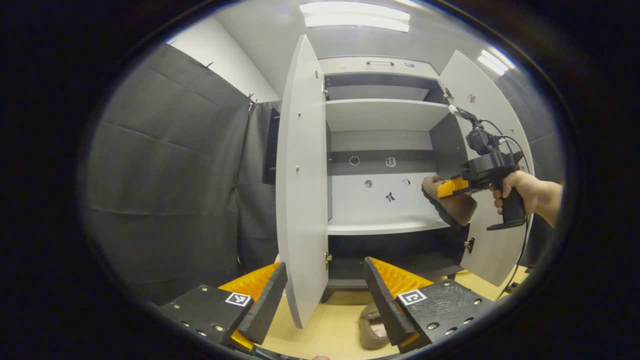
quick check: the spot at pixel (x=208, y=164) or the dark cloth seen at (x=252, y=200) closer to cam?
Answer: spot at pixel (x=208, y=164)
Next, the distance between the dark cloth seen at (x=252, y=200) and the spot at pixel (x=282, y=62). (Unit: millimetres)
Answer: 2098
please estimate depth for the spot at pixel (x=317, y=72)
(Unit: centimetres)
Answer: 38.5
